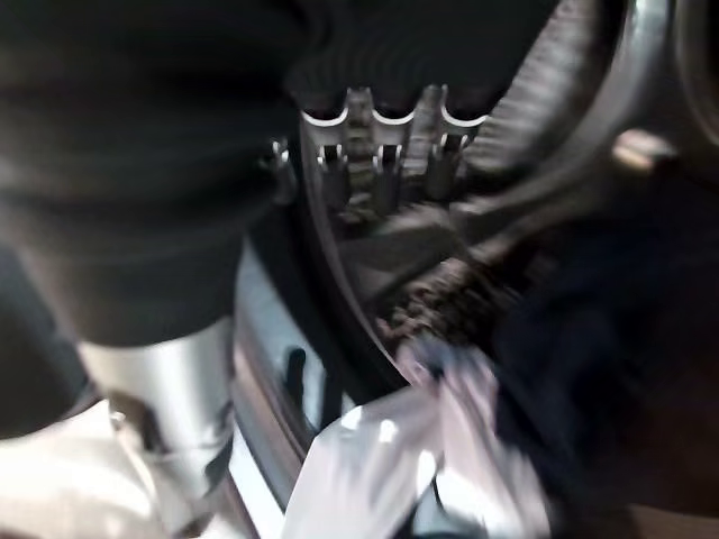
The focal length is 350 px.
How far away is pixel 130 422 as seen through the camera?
0.092 metres

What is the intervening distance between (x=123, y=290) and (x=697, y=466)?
24.5 centimetres

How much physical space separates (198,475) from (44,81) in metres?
0.118

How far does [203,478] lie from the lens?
123 mm

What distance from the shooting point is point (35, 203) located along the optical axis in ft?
0.178

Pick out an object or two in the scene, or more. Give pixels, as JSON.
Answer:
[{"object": "clothes", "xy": [449, 439]}]

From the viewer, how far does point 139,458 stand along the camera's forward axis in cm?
10.2

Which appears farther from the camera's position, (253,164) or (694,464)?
(694,464)

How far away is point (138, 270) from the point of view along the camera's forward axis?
6.6 cm

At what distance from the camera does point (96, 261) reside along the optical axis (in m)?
0.063

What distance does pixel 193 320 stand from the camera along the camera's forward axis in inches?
3.13

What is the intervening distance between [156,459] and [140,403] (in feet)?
0.079

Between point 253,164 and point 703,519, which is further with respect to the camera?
point 703,519

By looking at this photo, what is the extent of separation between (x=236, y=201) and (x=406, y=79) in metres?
0.038

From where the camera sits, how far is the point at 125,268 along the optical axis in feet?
0.213

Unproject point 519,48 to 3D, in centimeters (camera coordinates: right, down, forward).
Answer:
(3.1, -4.1, 6.1)

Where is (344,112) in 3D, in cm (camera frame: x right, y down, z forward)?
(0.1, -5.2, 10.6)

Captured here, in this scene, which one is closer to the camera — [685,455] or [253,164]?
[253,164]
